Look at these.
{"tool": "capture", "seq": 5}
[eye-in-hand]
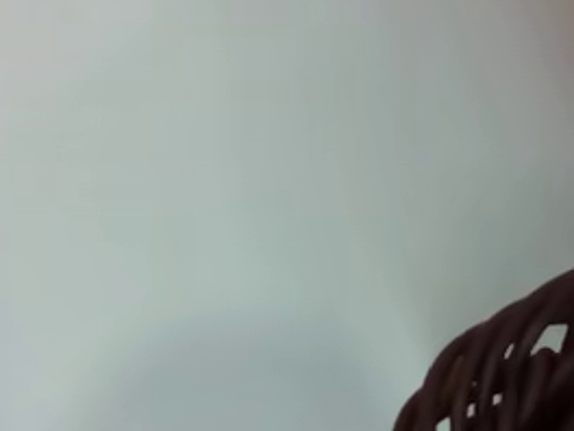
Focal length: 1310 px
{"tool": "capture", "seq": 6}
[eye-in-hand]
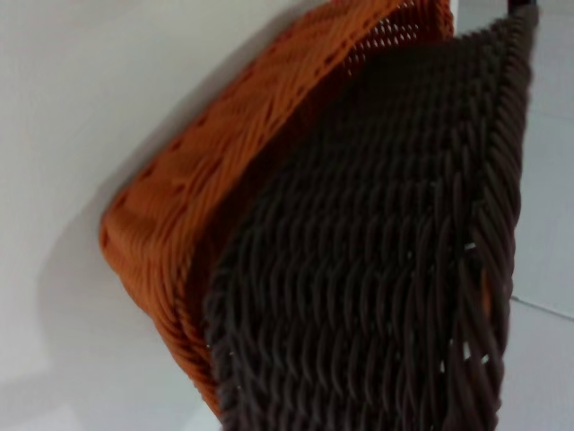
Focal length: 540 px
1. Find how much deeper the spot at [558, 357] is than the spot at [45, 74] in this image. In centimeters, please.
about 56.9 cm
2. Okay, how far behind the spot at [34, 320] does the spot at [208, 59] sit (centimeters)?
about 4.3 cm
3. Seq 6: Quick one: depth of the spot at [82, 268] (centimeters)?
about 29.5 cm
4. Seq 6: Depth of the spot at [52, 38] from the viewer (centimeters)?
about 24.3 cm
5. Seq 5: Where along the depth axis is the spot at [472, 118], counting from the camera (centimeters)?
about 31.0 cm
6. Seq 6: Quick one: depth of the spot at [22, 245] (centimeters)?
about 26.3 cm
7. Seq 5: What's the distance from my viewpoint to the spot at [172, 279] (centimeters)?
about 31.0 cm
